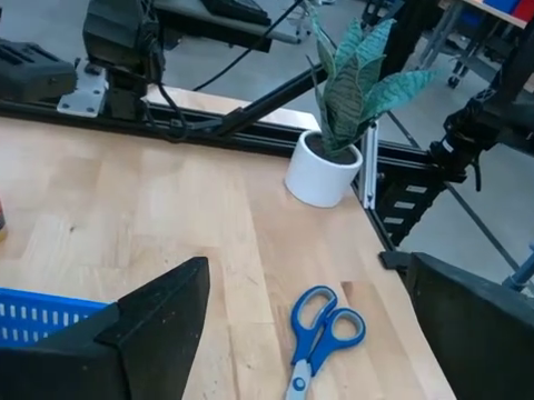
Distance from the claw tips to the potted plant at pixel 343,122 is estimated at 37.4 centimetres.
